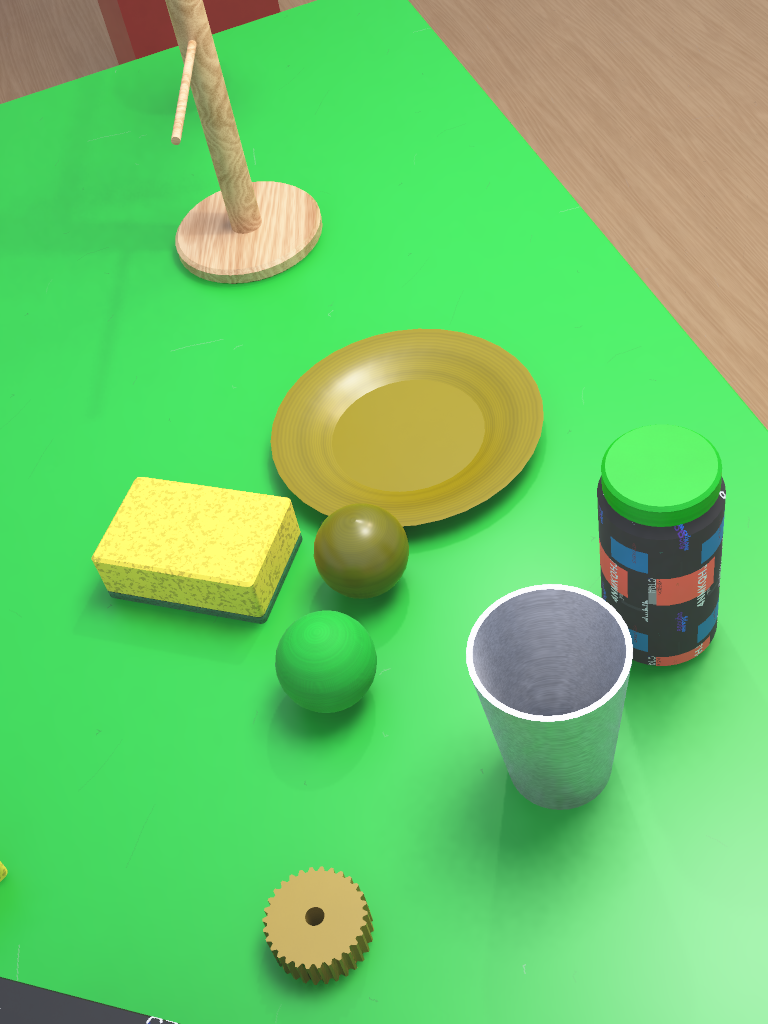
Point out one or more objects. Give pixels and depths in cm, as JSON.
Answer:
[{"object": "ball", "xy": [326, 661], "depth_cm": 70.9}, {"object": "jar", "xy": [662, 539], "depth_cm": 64.6}]

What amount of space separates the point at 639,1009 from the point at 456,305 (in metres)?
0.52

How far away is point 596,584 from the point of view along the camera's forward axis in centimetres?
77.9

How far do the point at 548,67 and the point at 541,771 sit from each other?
1862mm

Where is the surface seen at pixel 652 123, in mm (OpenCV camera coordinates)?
(431, -624, 2120)

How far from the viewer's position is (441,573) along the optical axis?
2.629 feet

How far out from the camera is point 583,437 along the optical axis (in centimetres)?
85.7

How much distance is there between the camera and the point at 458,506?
2.672 feet

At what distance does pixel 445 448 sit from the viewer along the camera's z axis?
0.86 m

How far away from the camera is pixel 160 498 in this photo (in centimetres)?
82.3

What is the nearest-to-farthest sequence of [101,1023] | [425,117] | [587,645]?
1. [101,1023]
2. [587,645]
3. [425,117]

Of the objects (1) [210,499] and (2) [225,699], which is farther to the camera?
(1) [210,499]

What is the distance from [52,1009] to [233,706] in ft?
0.70

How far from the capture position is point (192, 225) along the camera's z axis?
104.9 centimetres

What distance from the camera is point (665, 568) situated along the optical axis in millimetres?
663

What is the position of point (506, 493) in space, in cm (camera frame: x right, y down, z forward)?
(7.7, -1.2, 83.5)

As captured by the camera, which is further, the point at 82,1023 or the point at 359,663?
the point at 359,663

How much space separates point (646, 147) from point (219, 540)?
1.51 m
